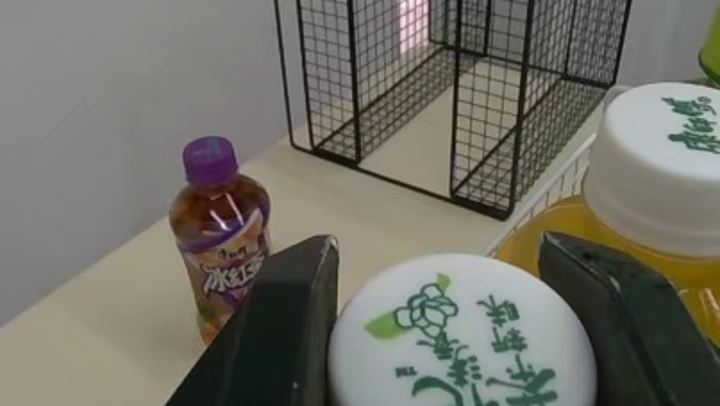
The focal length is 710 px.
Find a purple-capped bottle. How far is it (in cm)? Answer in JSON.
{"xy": [220, 215], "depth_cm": 40.5}
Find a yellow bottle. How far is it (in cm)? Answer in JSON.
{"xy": [685, 165], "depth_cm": 10.2}
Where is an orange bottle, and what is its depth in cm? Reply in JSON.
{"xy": [461, 367], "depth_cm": 7.5}
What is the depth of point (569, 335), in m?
0.079
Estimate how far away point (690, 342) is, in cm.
6.9
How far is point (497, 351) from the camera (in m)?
0.077
